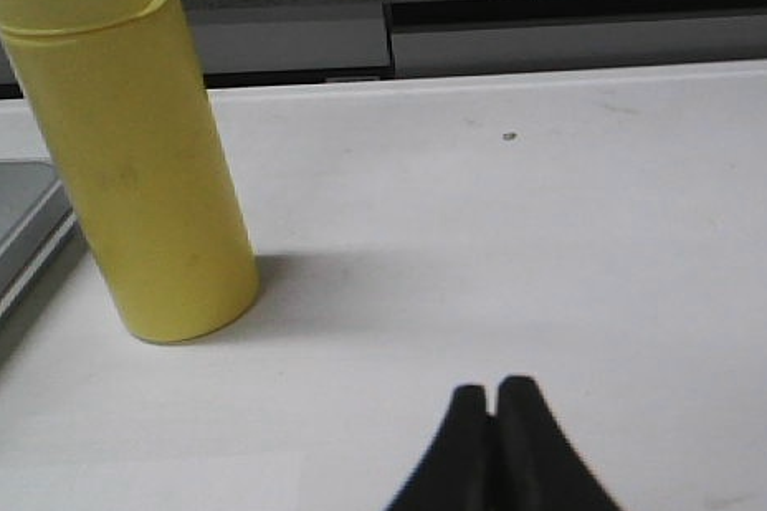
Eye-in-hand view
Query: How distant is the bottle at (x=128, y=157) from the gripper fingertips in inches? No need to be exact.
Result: 9 in
